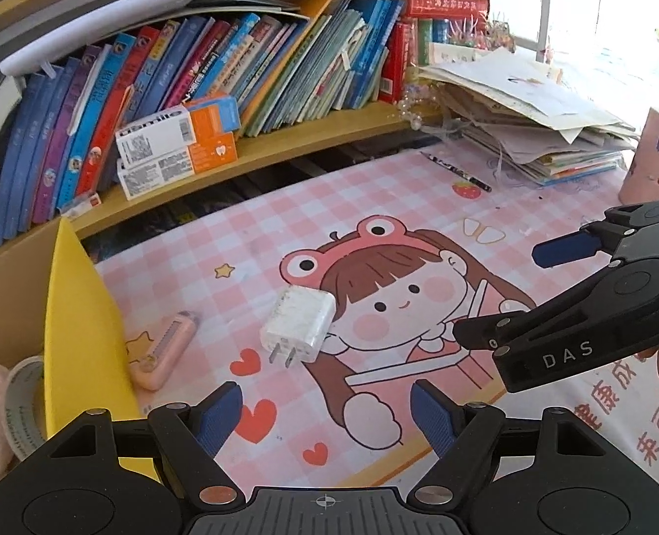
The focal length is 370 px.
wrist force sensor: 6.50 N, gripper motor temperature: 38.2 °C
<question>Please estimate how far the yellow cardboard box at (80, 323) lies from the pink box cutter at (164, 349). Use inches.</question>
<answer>3.2</answer>
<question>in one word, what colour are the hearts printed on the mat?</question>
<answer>red</answer>
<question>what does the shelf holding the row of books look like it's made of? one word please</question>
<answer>wood</answer>
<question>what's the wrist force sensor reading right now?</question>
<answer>the wrist force sensor reads 6.50 N.</answer>
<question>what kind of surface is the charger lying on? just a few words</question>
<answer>a checkered mat with a cartoon girl</answer>
